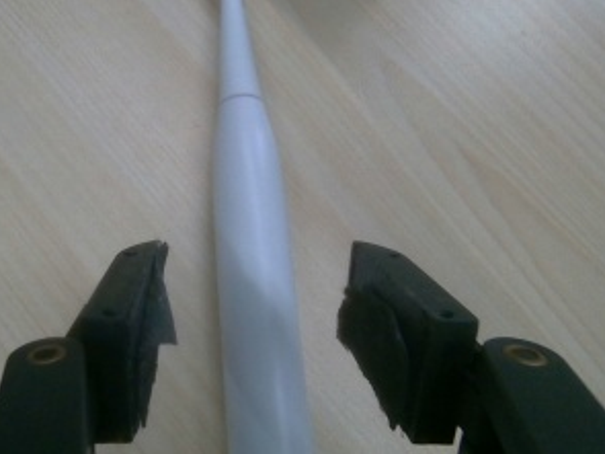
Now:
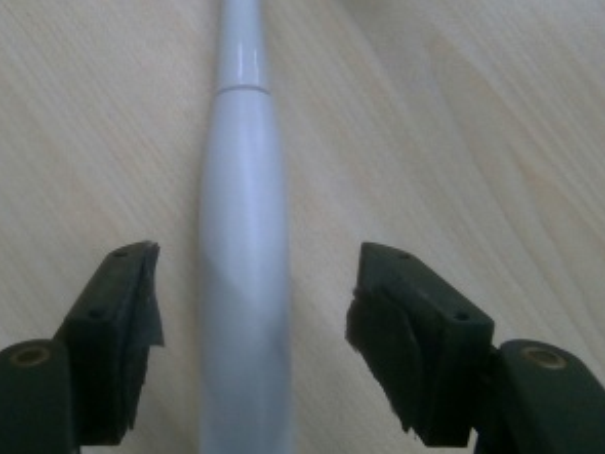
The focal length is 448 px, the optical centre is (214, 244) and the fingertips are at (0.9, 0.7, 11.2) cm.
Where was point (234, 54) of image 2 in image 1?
[232, 66]
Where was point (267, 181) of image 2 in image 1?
[267, 171]
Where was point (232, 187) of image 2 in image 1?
[240, 177]
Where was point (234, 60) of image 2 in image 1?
[233, 72]
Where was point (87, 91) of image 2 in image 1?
[114, 108]
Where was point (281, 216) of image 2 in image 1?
[281, 202]
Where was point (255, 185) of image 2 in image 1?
[257, 174]
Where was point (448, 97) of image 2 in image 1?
[402, 106]
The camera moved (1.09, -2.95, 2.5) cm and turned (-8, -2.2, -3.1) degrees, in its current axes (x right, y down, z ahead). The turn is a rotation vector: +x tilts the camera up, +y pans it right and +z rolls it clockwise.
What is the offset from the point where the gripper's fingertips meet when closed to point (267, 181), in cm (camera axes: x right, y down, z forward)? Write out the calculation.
Match in image 1: (267, 171)
Lens distortion: small
Corrected for the turn = (267, 171) rotated by (8, 2.2, 3.1) degrees = (292, 108)
Parallax in y = 108 - 181 = -73 px
Pixels from centre = 108 - 244 = -136 px
Depth = (focal length * move down - pixels from centre * move ahead) / parallax = (448 * (-2.95) - (-136) * 2.5) / (-73) = (-1321.6 - (-340)) / (-73) = -981.6 / (-73) = 13.4 cm
Right of the camera = (x - centre x) * depth / focal length = (267 - 214) * 13.4 / 448 = 1.6 cm
Down from the camera = (y - centre y) * depth / focal length = (181 - 244) * 13.4 / 448 = -1.9 cm
Offset = (right, down, depth) - fingertips = (1.6, -1.9, 13.4) - (0.9, 0.7, 11.2) = (0.7, -2.6, 2.2) cm
Between the fingers? no
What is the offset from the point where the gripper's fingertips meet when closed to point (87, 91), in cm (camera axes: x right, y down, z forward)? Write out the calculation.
Match in image 1: (114, 108)
Lens distortion: small
Corrected for the turn = (114, 108) rotated by (8, 2.2, 3.1) degrees = (136, 32)
Parallax in y = 32 - 91 = -59 px
Pixels from centre = 32 - 244 = -212 px
Depth = (focal length * move down - pixels from centre * move ahead) / parallax = (448 * (-2.95) - (-212) * 2.5) / (-59) = (-1321.6 - (-530)) / (-59) = -791.6 / (-59) = 13.4 cm
Right of the camera = (x - centre x) * depth / focal length = (87 - 214) * 13.4 / 448 = -3.8 cm
Down from the camera = (y - centre y) * depth / focal length = (91 - 244) * 13.4 / 448 = -4.6 cm
Offset = (right, down, depth) - fingertips = (-3.8, -4.6, 13.4) - (0.9, 0.7, 11.2) = (-4.7, -5.3, 2.2) cm
Between the fingers? no
